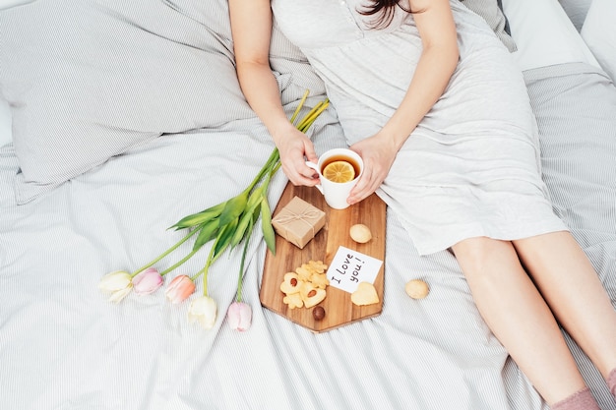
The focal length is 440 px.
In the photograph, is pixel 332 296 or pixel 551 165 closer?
pixel 332 296

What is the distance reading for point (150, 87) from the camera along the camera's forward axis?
1.08m

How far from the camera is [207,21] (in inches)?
46.1

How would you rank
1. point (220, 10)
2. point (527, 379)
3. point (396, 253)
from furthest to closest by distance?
1. point (220, 10)
2. point (396, 253)
3. point (527, 379)

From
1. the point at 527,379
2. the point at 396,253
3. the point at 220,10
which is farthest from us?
the point at 220,10

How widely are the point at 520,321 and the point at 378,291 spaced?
0.88ft

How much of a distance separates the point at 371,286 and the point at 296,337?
0.60ft

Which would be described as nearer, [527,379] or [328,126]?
[527,379]

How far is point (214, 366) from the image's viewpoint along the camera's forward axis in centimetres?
86

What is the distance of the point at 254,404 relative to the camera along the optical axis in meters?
0.82

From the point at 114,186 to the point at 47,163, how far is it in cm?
16

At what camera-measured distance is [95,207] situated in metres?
1.04

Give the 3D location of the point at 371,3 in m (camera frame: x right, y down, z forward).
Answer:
(0.16, -0.50, 1.10)

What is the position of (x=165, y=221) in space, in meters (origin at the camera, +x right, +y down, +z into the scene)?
(-0.33, 0.04, 1.03)

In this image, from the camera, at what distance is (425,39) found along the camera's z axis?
113 cm

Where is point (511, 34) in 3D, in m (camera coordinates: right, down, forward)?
(0.67, -0.56, 1.46)

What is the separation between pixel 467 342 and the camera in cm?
86

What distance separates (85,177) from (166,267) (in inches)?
13.4

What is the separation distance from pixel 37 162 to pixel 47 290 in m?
0.31

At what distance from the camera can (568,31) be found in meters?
1.40

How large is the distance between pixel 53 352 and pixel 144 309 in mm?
180

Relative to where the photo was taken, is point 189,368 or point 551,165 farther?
point 551,165

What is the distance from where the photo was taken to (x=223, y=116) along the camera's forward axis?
1176 mm
